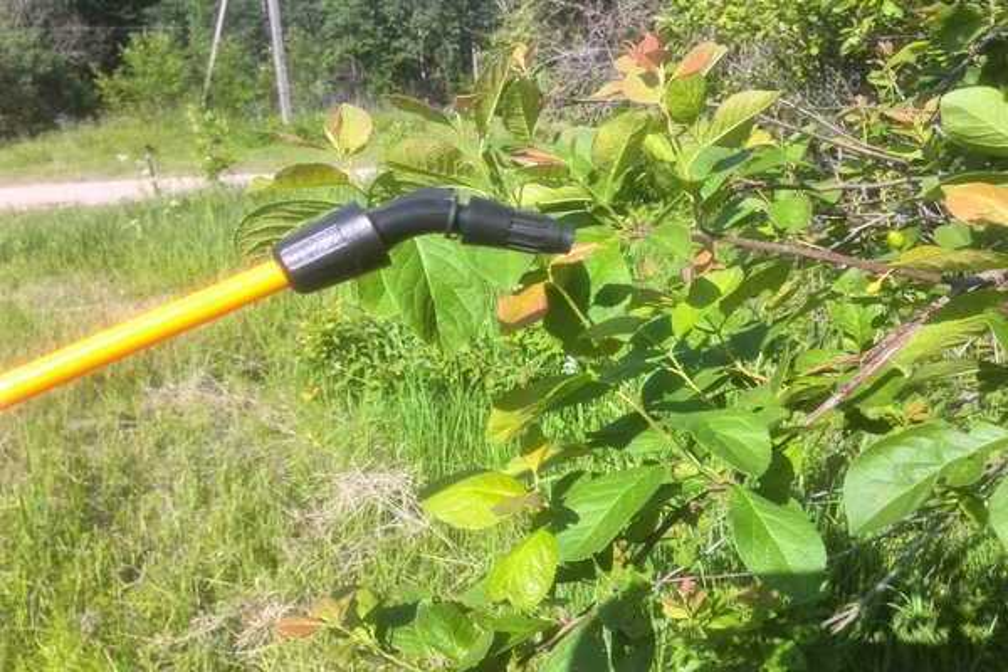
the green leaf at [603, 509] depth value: 0.726m
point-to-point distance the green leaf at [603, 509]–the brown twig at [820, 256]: 0.165m
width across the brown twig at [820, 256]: 0.005m
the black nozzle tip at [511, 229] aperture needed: 0.017m
